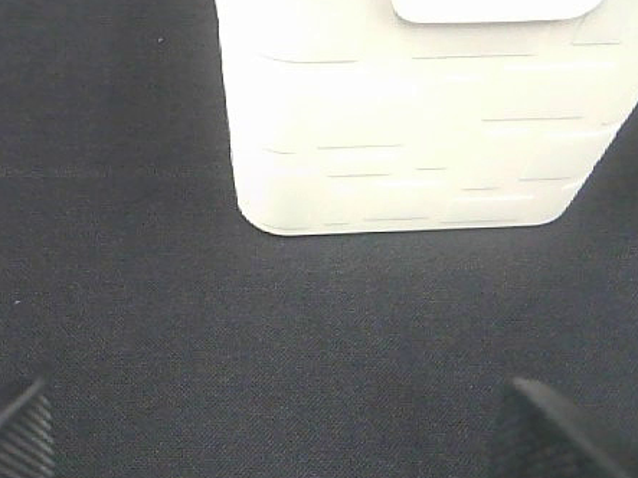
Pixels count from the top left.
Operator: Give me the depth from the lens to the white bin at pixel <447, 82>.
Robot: From where the picture was taken, the white bin at pixel <447, 82> is about 0.336 m away.
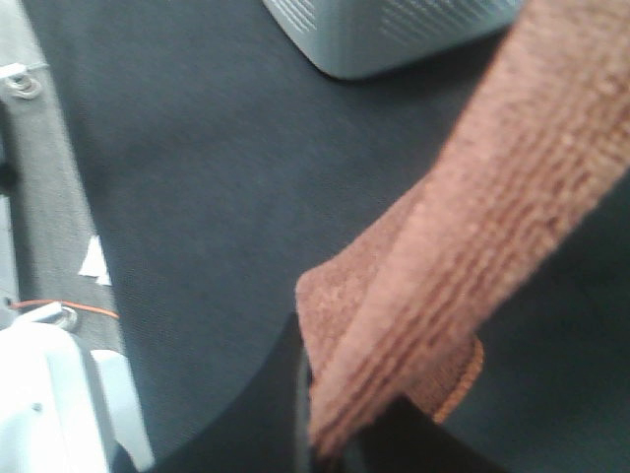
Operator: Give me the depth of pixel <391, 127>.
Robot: From where the picture was taken, pixel <391, 127> is about 0.371 m away.
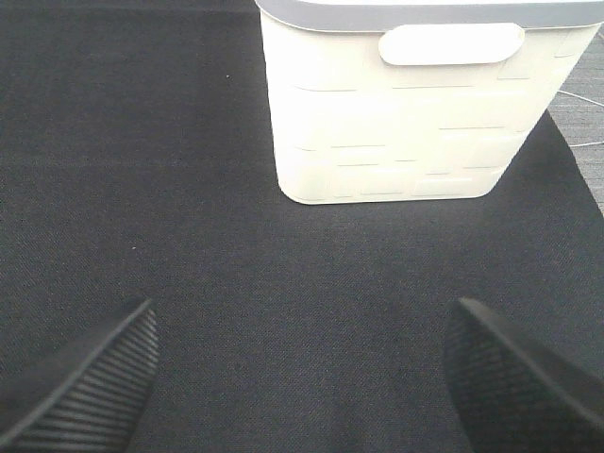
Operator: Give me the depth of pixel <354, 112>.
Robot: From where the picture was taken, pixel <354, 112> is about 0.335 m away.
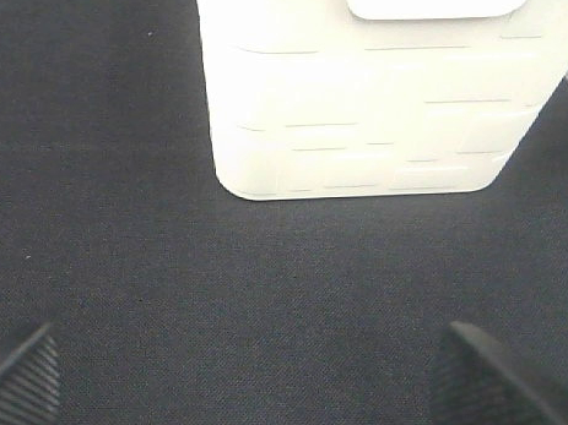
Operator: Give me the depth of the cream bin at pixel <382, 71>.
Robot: From where the picture was taken, the cream bin at pixel <382, 71> is about 0.335 m away.
